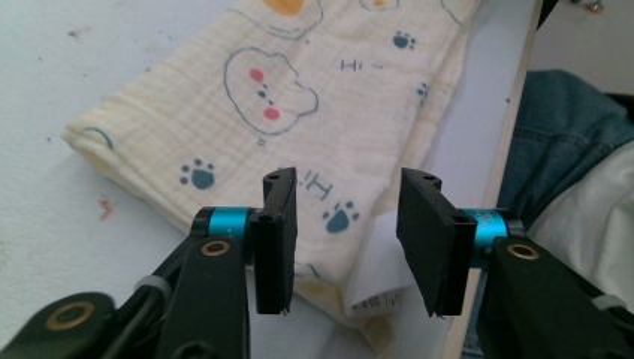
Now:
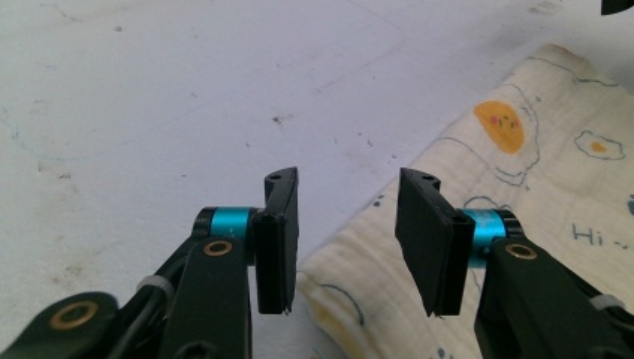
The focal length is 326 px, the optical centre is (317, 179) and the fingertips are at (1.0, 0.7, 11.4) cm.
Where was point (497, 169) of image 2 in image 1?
[270, 27]
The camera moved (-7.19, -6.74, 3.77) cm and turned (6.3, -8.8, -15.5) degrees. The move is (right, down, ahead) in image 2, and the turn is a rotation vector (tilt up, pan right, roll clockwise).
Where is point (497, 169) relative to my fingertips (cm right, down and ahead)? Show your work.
Same point in image 1: (270, 27)
Lens distortion: small
Corrected for the turn = (270, 27) rotated by (-6.3, 8.8, 15.5) degrees = (356, 68)
Disparity in x = 356 - 497 = -141 px
Pixels from centre = 356 - 317 = 39 px
Depth = (focal length * move right - pixels from centre * move ahead) / disparity = (326 * (-7.19) - 39 * 3.77) / (-141) = (-2343.94 - 147.03) / (-141) = -2490.97 / (-141) = 17.7 cm
Right of the camera = (x - centre x) * depth / focal length = (497 - 317) * 17.7 / 326 = 9.8 cm
Down from the camera = (y - centre y) * depth / focal length = (169 - 179) * 17.7 / 326 = -0.5 cm
Offset = (right, down, depth) - fingertips = (9.8, -0.5, 17.7) - (1.0, 0.7, 11.4) = (8.8, -1.2, 6.3) cm
Is that point where the fingertips would close? no
